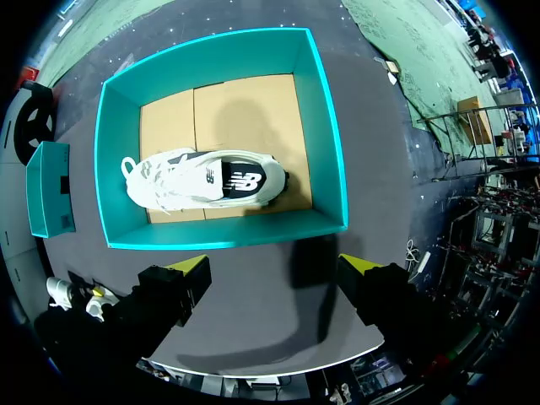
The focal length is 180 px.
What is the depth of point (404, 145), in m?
0.349
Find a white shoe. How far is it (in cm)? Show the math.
Position in the image: (202, 178)
Opposite edges: (203, 152), (206, 209)
Size in the image = sqrt((206 - 203)^2 + (209 - 152)^2) = 57 px
True size: about 8.0 cm
Distance from the camera = focal length * true size / size in the image = 180 * 8.0 / 57 = 25.3 cm
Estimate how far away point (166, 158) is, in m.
0.251
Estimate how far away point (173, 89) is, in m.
0.281
